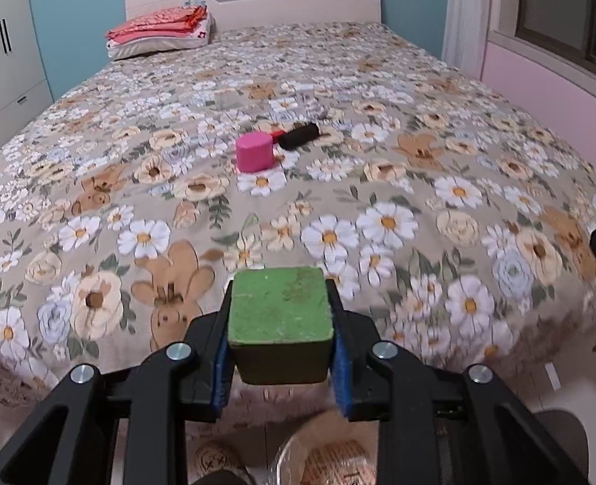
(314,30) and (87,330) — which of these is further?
(314,30)

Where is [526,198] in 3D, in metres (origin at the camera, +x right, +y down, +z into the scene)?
(0.393, -0.064, 0.447)

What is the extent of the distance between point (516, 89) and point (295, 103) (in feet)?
5.17

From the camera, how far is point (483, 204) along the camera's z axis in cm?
43.7

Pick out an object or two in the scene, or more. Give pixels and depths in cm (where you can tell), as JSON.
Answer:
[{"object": "clear plastic bag", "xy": [327, 483]}, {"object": "flower-patterned bedspread", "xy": [390, 225], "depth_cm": 40.8}]

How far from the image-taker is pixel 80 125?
77.5cm

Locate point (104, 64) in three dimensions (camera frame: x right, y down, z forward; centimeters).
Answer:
(-146.4, -131.8, 183.0)

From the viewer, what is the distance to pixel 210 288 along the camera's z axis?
1.163ft

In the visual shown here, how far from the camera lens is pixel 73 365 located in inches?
11.56

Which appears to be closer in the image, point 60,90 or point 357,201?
point 357,201

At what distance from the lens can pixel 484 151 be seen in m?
0.56

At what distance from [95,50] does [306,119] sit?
7.204 feet

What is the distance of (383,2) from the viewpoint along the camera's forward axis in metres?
1.75

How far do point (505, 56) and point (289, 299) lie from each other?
2.16 metres

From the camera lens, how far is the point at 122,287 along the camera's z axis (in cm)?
34.7

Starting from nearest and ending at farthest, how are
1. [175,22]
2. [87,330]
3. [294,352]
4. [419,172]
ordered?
[294,352]
[87,330]
[419,172]
[175,22]

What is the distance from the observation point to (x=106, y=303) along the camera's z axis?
0.33 m

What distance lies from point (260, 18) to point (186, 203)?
1900 millimetres
